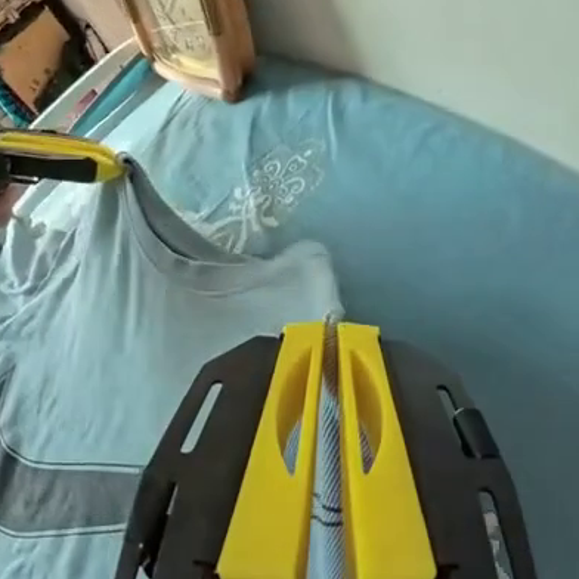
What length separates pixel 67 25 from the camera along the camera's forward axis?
74.89 inches

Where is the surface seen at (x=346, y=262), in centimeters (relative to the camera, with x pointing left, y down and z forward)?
(-5.3, -2.6, 38.8)

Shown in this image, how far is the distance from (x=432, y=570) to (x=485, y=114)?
0.435 meters

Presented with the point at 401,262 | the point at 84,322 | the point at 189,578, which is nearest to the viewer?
the point at 189,578

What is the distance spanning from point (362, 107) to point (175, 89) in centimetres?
45.4

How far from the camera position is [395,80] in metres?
0.466

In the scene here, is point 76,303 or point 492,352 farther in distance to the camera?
point 76,303

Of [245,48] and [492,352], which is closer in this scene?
[492,352]

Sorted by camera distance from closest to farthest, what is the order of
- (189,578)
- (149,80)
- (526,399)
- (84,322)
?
(189,578) → (526,399) → (84,322) → (149,80)

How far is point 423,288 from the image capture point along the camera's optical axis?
1.118 ft

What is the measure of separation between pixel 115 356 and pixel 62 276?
0.225 m

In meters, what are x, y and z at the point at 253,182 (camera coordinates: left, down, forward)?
(0.046, -0.133, 0.510)

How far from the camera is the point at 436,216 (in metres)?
0.374

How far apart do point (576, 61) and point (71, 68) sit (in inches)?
97.60

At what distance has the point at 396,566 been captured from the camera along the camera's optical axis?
55 millimetres

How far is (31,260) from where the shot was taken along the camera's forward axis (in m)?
0.652

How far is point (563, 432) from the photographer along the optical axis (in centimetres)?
23.8

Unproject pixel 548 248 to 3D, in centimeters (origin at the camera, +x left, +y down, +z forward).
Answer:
(-21.9, -4.0, 31.2)

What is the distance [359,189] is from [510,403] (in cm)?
26.3

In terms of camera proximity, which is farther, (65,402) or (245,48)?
(245,48)

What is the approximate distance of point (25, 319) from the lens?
575 millimetres

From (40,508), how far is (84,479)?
8.4 centimetres

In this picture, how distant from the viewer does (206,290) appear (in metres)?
0.425
